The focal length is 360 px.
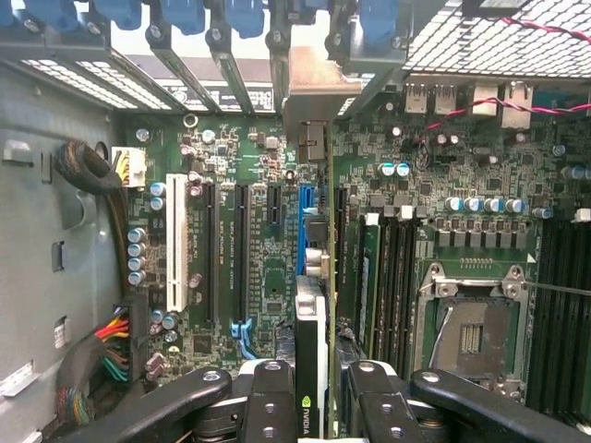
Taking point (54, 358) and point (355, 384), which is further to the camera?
point (54, 358)

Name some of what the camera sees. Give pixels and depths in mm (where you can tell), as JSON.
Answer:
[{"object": "empty processor socket", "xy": [471, 323], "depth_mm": 246}, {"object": "gpu", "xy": [311, 313]}]

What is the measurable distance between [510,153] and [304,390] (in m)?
0.207

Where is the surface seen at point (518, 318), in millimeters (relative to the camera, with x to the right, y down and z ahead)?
(154, 64, 247)

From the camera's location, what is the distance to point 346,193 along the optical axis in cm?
22.9

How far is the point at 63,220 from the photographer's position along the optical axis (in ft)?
0.592

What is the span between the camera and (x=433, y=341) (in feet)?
0.811

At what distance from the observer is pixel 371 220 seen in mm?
219

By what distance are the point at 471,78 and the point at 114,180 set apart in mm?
202

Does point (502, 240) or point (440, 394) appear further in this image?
point (502, 240)

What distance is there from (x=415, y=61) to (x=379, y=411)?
6.53 inches

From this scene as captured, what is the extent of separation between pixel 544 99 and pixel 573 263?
0.111 m

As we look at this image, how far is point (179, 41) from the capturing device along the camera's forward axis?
4.89 inches

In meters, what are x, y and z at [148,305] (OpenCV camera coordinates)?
(-0.095, 0.052, 0.236)

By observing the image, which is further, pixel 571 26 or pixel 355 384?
pixel 571 26

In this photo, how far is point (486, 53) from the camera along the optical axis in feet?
0.544

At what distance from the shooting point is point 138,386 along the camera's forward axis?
218 millimetres

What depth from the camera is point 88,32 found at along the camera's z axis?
4.75 inches
